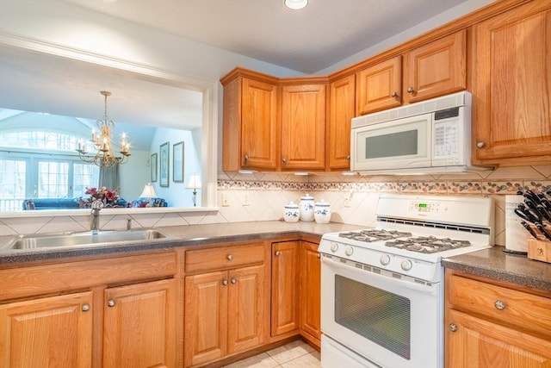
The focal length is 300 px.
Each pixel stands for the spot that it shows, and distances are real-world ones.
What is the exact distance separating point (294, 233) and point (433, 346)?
1060 mm

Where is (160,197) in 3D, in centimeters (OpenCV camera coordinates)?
(-297, 36, 774)

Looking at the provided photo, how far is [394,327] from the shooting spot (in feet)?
4.87

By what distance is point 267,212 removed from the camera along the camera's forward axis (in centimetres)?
276

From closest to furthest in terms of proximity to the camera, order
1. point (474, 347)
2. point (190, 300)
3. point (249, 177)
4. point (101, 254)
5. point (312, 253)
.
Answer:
point (474, 347) → point (101, 254) → point (190, 300) → point (312, 253) → point (249, 177)

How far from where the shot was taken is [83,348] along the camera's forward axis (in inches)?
57.9

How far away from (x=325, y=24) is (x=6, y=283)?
7.67ft

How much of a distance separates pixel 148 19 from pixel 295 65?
1.32 metres

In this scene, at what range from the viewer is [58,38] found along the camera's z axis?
1.88 meters

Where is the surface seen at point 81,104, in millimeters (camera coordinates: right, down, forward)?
(-2916, -1190, 4504)

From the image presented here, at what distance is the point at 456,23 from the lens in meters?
1.61

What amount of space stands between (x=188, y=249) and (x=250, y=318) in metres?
0.66

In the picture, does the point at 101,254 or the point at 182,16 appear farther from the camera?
the point at 182,16

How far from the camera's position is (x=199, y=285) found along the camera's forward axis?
5.89 ft

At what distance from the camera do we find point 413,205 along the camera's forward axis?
2035mm

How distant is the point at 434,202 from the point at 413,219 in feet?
0.58

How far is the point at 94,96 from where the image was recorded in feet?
13.3

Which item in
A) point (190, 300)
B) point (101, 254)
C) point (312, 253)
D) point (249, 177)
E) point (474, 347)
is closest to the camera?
point (474, 347)

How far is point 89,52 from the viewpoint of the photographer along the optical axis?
6.47ft

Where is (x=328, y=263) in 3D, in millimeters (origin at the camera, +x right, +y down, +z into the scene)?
(322, 482, 1824)

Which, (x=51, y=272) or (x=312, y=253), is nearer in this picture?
(x=51, y=272)

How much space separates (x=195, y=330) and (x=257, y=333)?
449mm

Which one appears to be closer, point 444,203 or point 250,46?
point 444,203
